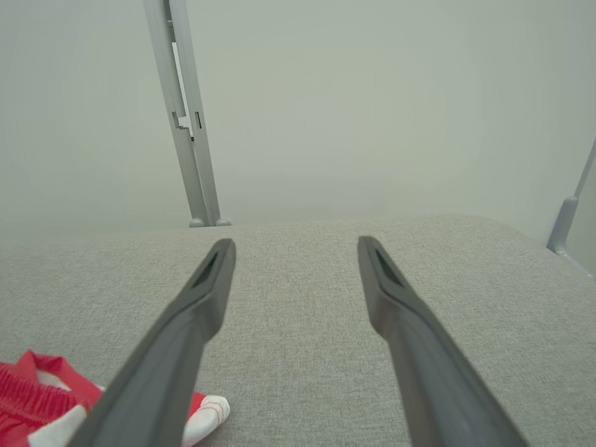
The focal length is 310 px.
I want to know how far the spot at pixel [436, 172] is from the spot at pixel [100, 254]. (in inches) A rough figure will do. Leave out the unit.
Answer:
29
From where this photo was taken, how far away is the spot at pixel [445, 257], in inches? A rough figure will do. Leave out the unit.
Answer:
15
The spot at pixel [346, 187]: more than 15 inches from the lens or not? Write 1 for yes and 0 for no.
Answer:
1
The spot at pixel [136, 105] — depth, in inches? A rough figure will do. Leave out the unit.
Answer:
26
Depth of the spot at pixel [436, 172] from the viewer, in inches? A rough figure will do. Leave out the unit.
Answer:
31
